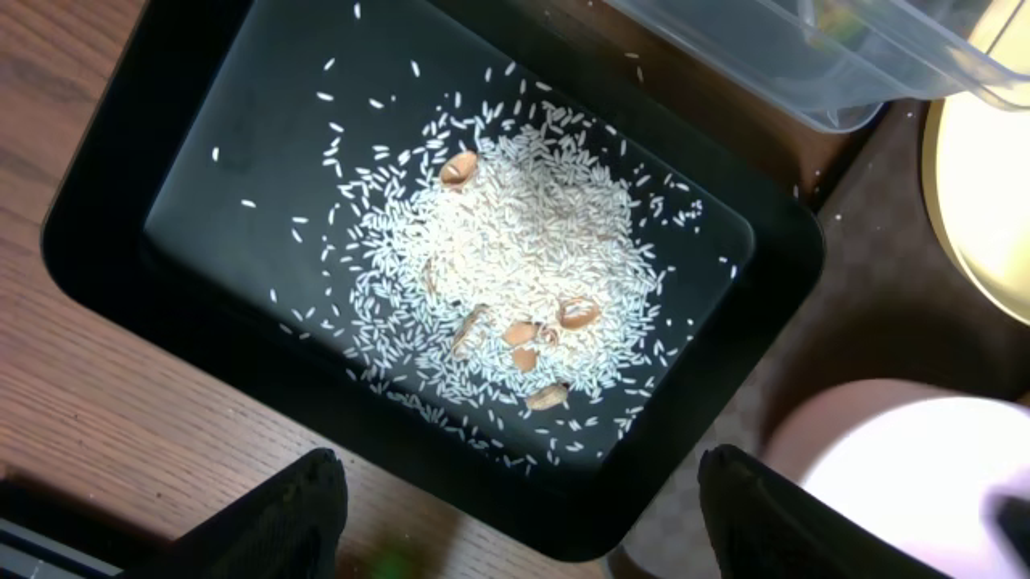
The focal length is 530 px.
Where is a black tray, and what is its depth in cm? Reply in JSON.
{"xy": [173, 259], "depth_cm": 24.1}
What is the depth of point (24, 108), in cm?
22.7
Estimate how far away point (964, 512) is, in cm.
23.2
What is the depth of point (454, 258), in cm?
24.1
